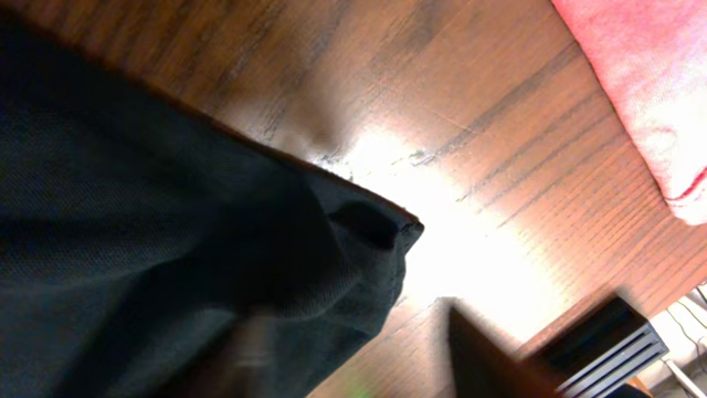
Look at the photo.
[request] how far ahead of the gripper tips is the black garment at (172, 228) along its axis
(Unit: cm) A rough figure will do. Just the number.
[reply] 2
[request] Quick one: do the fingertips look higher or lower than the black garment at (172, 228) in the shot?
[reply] lower
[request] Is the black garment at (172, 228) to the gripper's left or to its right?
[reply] left
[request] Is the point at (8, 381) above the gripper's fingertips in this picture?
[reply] no
